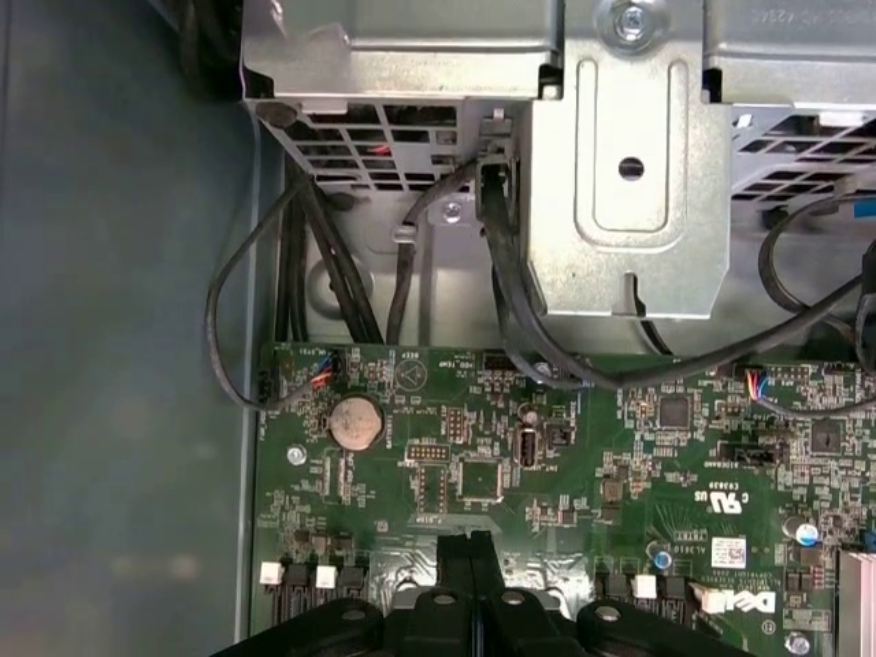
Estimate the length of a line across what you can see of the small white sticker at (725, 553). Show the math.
Actual size: about 1.3 cm
Edge pixels: (712, 553), (746, 553)
Apparent size = 746 - 712 = 34 px
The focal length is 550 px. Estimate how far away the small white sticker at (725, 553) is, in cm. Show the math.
Depth = focal length * actual size / apparent size = 550 * 1.3 / 34 = 21.0 cm
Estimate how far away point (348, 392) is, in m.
0.21
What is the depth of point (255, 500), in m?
0.22
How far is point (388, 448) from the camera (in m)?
0.21
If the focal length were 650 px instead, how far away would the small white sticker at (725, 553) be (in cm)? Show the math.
Depth = focal length * actual size / apparent size = 650 * 1.3 / 34 = 24.9 cm
